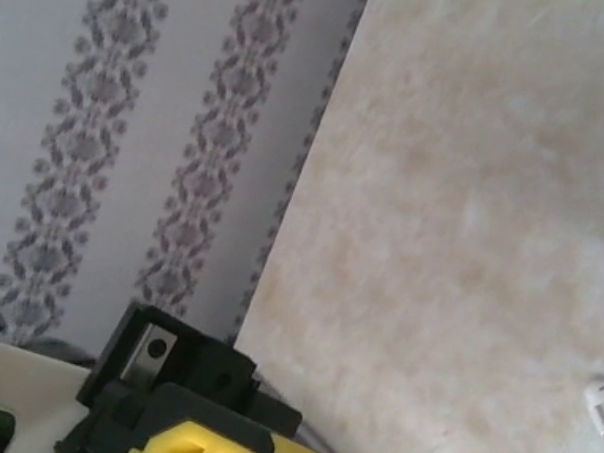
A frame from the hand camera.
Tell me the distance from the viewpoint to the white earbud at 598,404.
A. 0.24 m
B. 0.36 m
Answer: B.
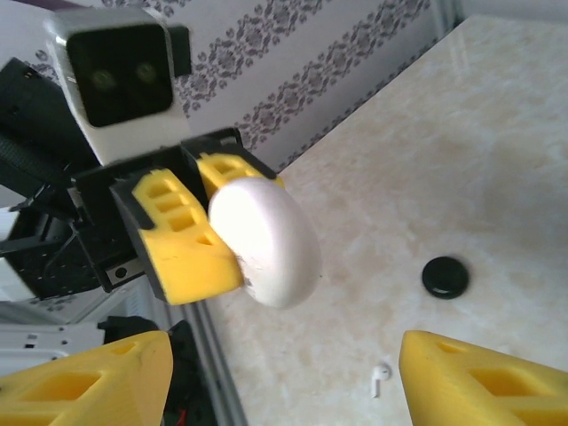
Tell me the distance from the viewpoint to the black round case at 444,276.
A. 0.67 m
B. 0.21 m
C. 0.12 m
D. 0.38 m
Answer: D.
